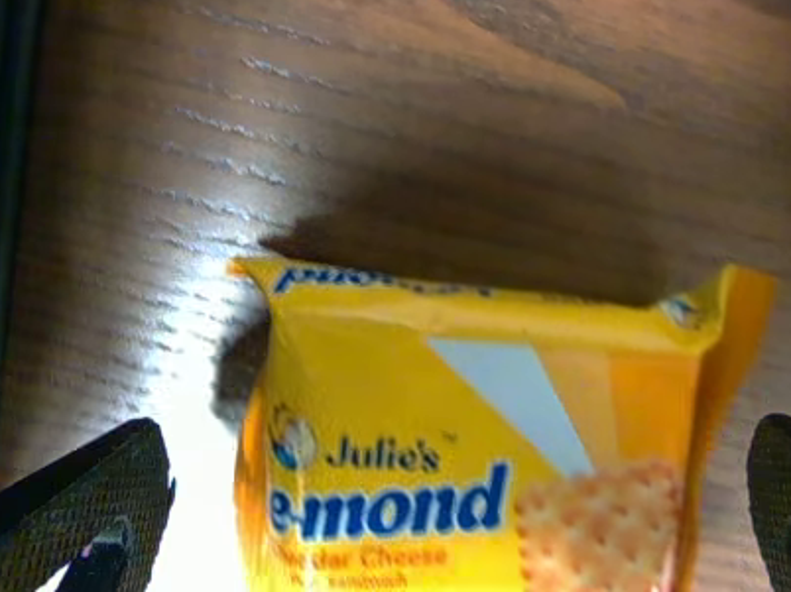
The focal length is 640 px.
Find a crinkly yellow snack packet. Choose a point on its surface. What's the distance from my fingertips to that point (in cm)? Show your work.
Where the fingertips would meet: pixel (447, 469), depth ≈ 9.5 cm
Crinkly yellow snack packet: pixel (483, 421), depth ≈ 8.4 cm
Ahead = object depth − fingertip depth = 8.4 − 9.5 = -1.1 cm
Right of the fingertips ≈ 0.5 cm
Down from the fingertips ≈ -1.0 cm
Total distance = √(ahead² + right² + down²) = √((-1.1)² + 0.5² + (-1.0)²) = 1.6 cm
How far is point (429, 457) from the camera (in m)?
0.084
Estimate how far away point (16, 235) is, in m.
0.104
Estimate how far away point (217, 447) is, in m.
0.111
